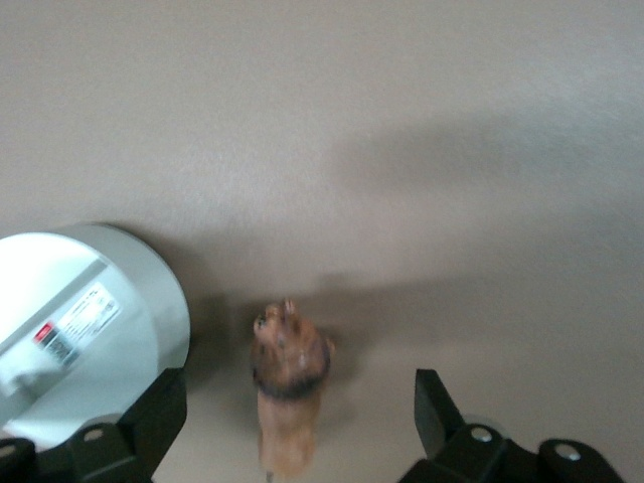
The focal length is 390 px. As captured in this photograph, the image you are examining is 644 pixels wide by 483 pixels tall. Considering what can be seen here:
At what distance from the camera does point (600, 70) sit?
18.3 centimetres

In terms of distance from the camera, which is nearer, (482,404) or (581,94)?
(581,94)

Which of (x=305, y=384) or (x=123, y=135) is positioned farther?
(x=123, y=135)

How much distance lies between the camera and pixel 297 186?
0.680ft

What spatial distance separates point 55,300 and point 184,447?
4.71 inches

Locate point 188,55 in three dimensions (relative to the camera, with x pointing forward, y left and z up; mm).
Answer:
(201, 71, 99)

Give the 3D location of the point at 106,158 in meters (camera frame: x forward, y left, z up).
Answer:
(0.216, 0.122, 0.049)

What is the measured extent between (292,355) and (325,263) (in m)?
0.07

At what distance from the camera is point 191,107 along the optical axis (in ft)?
0.68

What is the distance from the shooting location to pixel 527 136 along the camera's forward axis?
191 millimetres

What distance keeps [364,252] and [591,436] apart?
16.3 centimetres

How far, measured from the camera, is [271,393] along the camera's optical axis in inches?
6.05

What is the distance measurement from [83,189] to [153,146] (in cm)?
5.0

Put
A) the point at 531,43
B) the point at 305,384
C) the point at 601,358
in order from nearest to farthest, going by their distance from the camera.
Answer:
the point at 305,384
the point at 531,43
the point at 601,358

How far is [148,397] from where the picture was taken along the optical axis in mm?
125

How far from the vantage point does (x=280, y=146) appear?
0.671 ft

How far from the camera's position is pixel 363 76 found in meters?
0.19

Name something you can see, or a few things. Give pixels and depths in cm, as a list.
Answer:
- lion statue (290, 382): 15.0 cm
- white round box (91, 312): 20.1 cm
